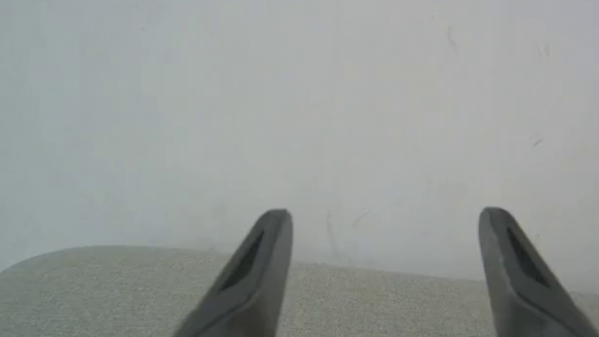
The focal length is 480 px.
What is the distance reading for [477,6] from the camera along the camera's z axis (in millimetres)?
483

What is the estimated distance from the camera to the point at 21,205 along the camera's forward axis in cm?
71.4

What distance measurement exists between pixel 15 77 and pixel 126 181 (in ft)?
0.576

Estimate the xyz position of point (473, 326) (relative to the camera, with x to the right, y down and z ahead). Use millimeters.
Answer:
(143, 132, 383)

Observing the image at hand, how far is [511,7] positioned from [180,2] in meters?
0.362

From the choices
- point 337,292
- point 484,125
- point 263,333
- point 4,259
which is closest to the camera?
point 263,333

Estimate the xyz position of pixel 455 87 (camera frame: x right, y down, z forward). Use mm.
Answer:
(174, -92, 520)

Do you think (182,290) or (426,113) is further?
(426,113)

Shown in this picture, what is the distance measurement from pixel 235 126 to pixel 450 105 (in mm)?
256

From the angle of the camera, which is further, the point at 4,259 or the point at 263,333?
the point at 4,259

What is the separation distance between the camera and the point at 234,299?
0.086 meters

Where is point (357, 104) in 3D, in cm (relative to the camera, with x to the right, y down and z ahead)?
(6.7, -7.4, 55.5)

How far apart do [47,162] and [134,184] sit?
0.375ft

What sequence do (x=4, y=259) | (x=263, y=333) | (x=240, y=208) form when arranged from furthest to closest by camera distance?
(x=4, y=259) > (x=240, y=208) > (x=263, y=333)

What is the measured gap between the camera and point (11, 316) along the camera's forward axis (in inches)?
16.91

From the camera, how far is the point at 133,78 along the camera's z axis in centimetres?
60.9

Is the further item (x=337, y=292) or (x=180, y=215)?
(x=180, y=215)

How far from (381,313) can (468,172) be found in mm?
230

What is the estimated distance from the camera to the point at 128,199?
67.3 cm

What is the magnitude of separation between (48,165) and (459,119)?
518 millimetres

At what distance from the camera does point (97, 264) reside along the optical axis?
20.15 inches

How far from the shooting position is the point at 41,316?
0.425 meters

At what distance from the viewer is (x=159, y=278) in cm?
47.6
